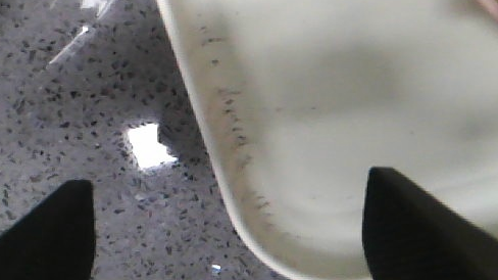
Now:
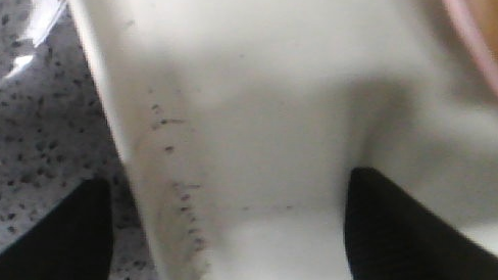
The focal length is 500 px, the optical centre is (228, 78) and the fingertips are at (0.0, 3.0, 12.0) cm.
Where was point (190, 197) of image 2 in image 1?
[233, 102]
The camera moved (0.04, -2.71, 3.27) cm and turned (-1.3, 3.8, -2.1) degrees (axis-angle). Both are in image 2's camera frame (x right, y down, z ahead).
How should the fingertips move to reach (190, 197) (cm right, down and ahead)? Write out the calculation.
In image 1: (233, 102)
Lens distortion: small
Without the rotation = (233, 102) rotated by (1.3, -3.8, 2.1) degrees = (199, 90)
Shift in y = 90 - 197 = -107 px
Pixels from centre = 90 - 78 = 12 px
Depth = (focal length * move down - pixels from centre * move ahead) / shift = (500 * (-2.71) - 12 * 3.27) / (-107) = (-1355 - 39.24) / (-107) = -1394.24 / (-107) = 13.0 cm
Right of the camera = (x - centre x) * depth / focal length = (190 - 228) * 13.0 / 500 = -1.0 cm
Down from the camera = (y - centre y) * depth / focal length = (197 - 78) * 13.0 / 500 = 3.1 cm
From the fingertips = (right, down, depth) - fingertips = (-1.0, 3.1, 13.0) - (0.0, 3.0, 12.0) = (-1.0, 0.1, 1.0) cm
Between the fingers? maybe
